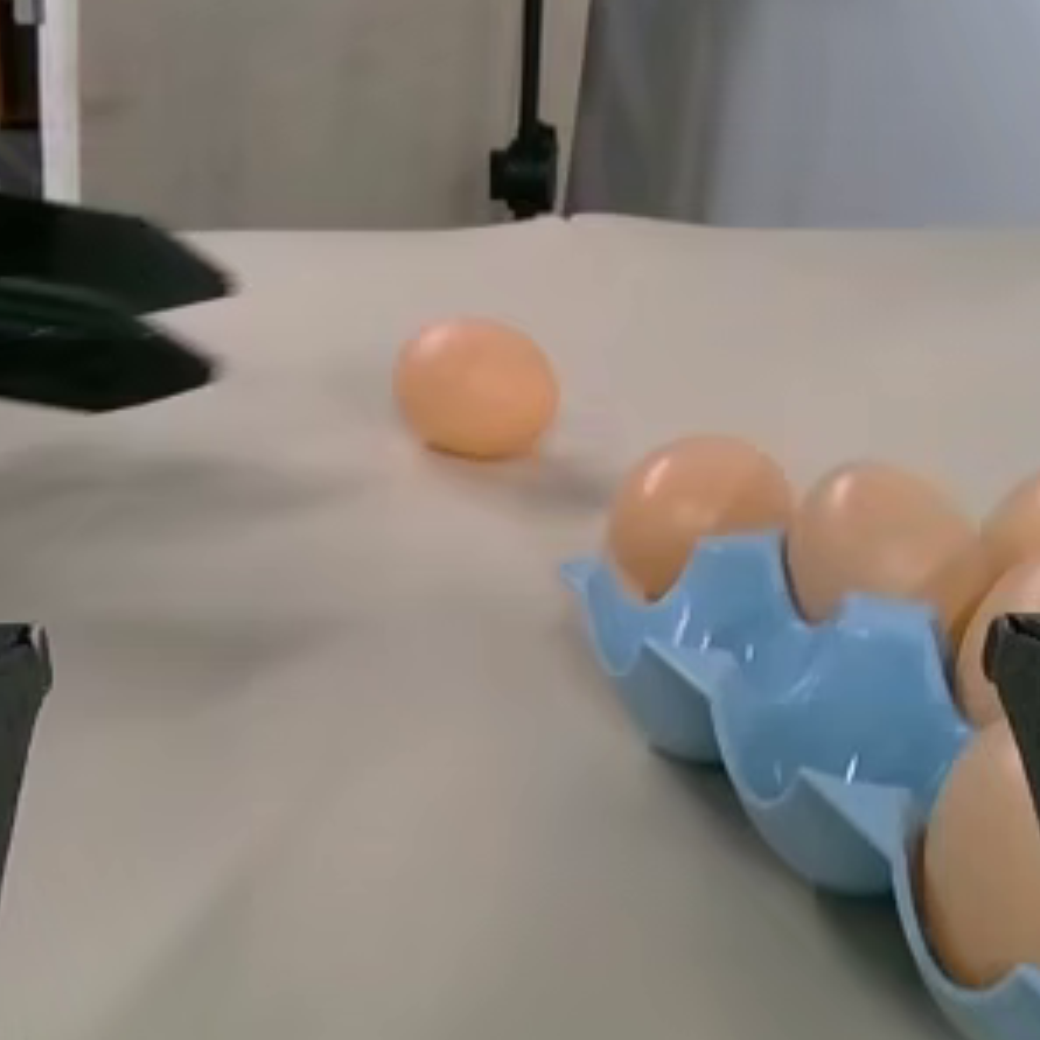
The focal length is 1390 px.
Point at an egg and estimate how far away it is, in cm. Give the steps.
Position in the image: (470, 379)
Opposite edges: (397, 388), (558, 388)
Apparent span = 558 - 397 = 161 px
Physical span ≈ 4.9 cm
Distance from the camera = focal length * physical span / apparent span = 1390 * 4.9 / 161 = 42.3 cm
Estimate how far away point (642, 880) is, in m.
0.244
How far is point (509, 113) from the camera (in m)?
1.210
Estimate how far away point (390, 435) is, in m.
0.438
